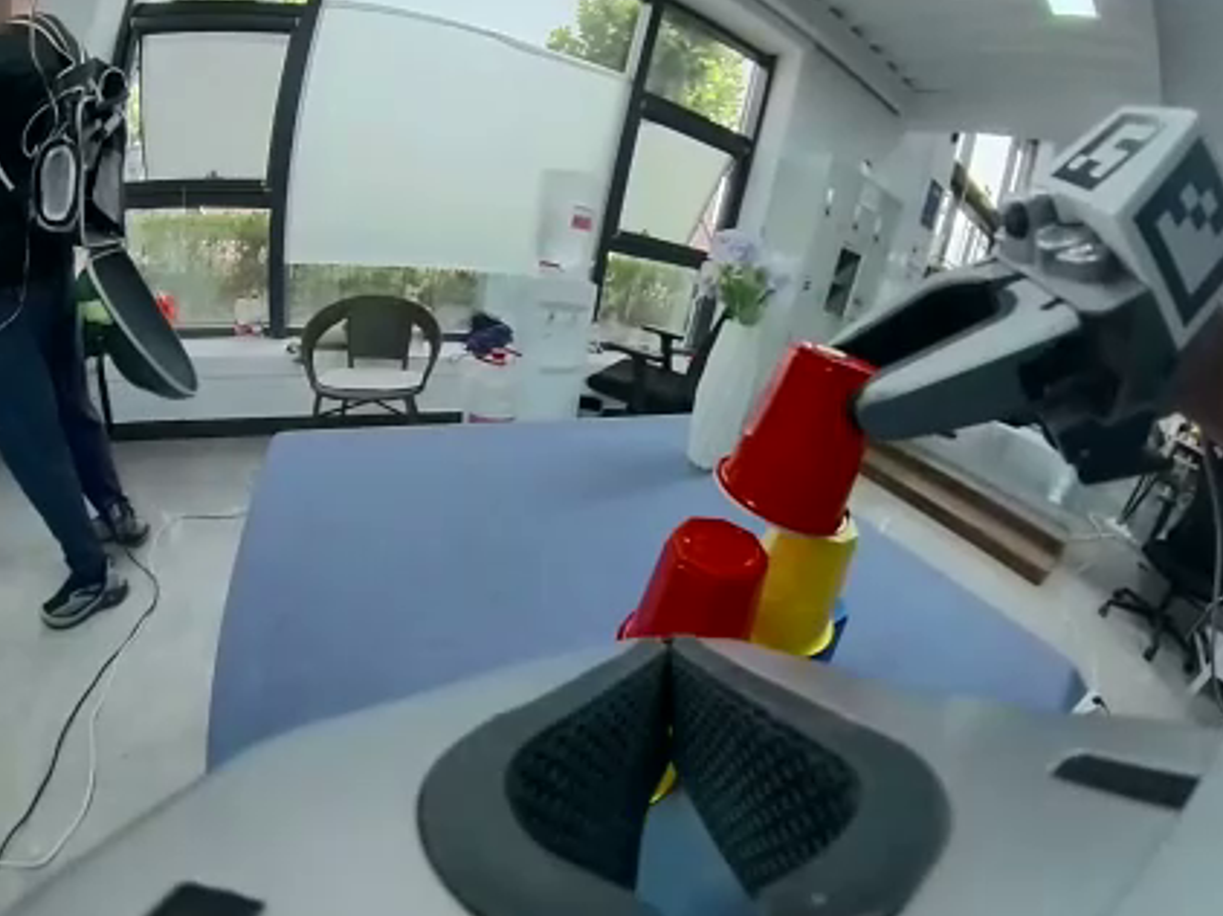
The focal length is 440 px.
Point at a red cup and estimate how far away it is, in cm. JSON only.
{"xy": [792, 471], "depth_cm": 19.1}
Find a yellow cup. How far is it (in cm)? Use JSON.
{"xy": [804, 584], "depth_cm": 23.7}
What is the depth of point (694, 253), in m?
2.896
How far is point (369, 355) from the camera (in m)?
1.648
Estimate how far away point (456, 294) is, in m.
2.217
